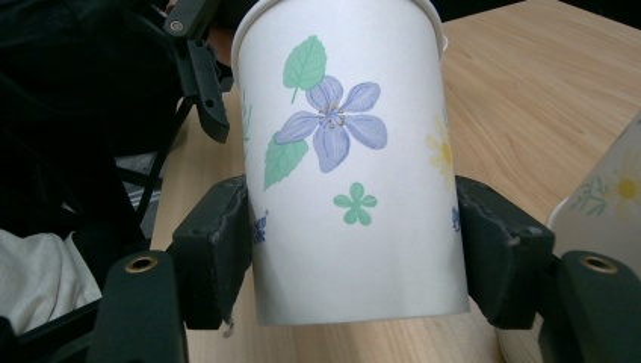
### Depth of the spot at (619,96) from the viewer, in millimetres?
326

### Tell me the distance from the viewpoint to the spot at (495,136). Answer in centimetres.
31.7

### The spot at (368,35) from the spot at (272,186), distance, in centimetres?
4.2

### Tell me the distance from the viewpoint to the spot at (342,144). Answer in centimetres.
7.2

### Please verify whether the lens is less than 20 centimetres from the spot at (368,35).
yes

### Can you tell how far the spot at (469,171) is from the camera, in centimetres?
29.2

